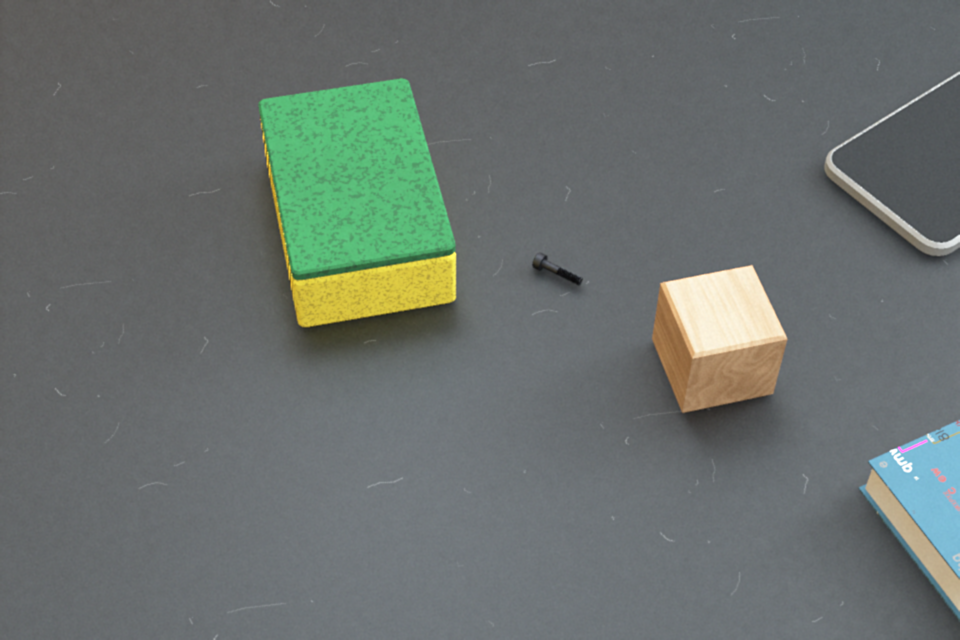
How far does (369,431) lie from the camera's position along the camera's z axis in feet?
2.077

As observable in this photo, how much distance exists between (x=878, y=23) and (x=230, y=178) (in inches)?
13.29

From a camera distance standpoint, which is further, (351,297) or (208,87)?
(208,87)

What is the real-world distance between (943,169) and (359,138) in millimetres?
269

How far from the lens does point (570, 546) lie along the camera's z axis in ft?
1.969

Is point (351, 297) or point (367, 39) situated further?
point (367, 39)

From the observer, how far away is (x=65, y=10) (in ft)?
2.607

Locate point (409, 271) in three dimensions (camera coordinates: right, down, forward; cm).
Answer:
(-3.0, -2.0, 65.1)

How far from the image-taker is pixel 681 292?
62.8cm

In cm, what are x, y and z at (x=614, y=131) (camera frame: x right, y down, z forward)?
(6.4, -9.0, 74.2)

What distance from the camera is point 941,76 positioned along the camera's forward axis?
2.519 feet

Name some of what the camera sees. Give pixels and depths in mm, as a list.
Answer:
- cube [718, 338]: 614 mm
- sponge [357, 202]: 661 mm

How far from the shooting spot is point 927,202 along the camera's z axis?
2.308 feet

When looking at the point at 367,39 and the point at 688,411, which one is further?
the point at 367,39

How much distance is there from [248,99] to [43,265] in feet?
0.438

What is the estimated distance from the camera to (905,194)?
70.6 centimetres

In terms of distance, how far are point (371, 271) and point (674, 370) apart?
0.132m

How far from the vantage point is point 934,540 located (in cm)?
58.0
